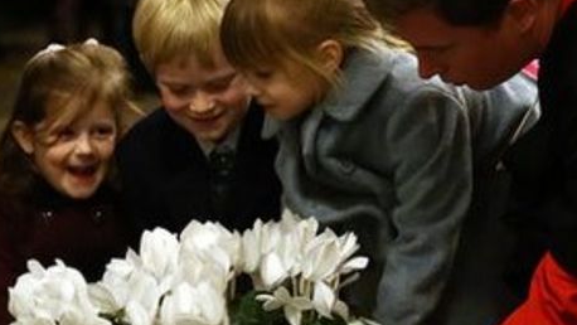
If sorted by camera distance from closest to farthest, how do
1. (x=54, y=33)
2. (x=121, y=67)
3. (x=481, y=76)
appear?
1. (x=481, y=76)
2. (x=121, y=67)
3. (x=54, y=33)

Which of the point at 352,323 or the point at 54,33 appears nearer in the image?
the point at 352,323

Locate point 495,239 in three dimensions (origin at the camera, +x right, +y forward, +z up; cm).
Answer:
(34, 880, -13)

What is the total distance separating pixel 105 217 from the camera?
937 cm

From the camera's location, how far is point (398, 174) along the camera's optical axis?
8492 millimetres

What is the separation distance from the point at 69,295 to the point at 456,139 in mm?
778

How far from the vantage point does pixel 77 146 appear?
9.22 meters

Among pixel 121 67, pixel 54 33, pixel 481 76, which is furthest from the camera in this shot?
pixel 54 33

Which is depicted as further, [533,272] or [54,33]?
[54,33]

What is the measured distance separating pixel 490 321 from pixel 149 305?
1006 mm

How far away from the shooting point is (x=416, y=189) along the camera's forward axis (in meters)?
8.47

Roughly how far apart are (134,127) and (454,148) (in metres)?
0.94

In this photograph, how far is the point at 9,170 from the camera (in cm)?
938

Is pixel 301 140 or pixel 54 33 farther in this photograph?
pixel 54 33

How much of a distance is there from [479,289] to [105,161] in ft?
2.83

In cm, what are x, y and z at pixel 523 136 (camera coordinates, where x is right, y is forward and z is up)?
(35, 808, 4)

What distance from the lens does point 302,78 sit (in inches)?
334

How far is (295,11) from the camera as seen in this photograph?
8421 mm

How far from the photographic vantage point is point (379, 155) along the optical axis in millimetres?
8554

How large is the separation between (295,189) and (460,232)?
28 cm

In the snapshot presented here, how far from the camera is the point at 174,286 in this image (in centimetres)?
800

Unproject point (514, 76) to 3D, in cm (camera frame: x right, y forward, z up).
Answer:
(36, 851, 14)

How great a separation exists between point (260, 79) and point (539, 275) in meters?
0.76
